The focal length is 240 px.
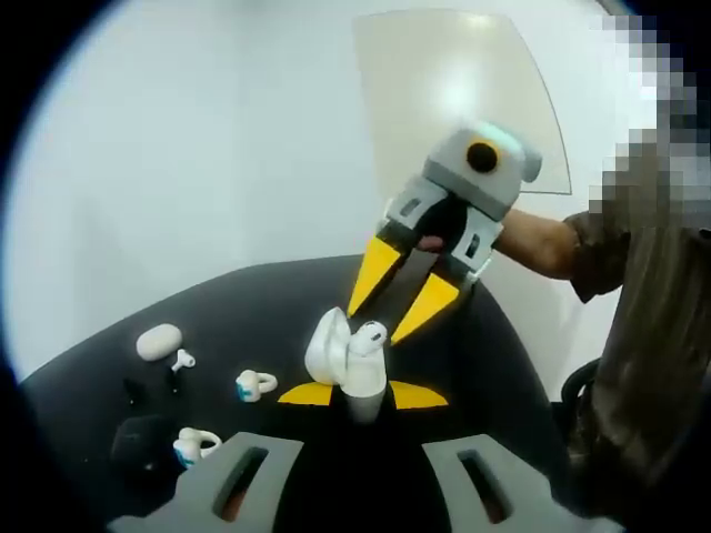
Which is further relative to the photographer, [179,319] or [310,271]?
[310,271]

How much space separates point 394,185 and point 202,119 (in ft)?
2.213

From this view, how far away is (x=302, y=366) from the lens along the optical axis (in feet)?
0.537

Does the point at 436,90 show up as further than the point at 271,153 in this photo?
No

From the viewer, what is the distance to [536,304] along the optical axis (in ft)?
1.891

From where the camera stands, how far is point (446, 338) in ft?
0.595

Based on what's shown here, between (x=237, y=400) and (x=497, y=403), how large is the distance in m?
0.161

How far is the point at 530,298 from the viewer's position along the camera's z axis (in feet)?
1.892

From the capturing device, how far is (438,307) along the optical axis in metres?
0.125

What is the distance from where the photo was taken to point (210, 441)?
84 mm

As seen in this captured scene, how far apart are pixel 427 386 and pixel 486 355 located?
5.4 cm

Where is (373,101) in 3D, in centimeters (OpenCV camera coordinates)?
(2.8, -50.0, 55.1)

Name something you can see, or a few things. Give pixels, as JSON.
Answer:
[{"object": "closed white oval case", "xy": [158, 341]}]

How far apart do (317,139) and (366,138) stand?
0.151 m

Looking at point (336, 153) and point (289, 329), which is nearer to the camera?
point (289, 329)

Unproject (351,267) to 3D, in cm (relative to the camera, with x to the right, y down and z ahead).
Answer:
(-2.7, -1.5, 50.4)

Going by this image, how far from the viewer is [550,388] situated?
63.0 centimetres

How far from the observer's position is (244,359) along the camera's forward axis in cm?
17.7
